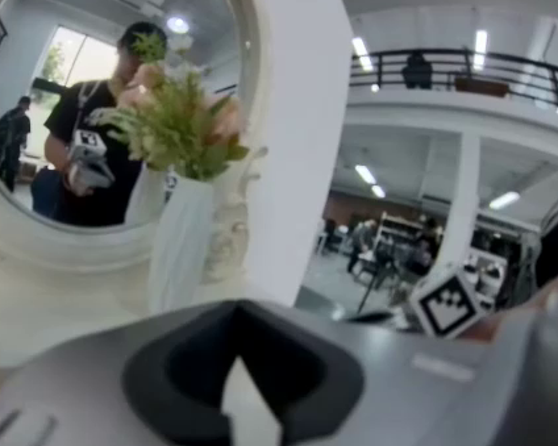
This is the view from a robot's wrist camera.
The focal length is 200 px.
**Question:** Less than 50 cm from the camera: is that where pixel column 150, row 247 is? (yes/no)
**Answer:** yes

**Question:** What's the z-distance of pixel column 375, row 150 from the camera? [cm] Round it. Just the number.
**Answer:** 351

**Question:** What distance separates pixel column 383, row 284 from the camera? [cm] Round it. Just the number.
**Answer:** 360

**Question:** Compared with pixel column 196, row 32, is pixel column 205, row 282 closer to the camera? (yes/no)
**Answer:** no

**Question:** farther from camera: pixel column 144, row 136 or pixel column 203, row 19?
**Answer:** pixel column 203, row 19

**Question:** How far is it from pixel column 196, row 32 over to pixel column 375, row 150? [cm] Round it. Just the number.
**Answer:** 394

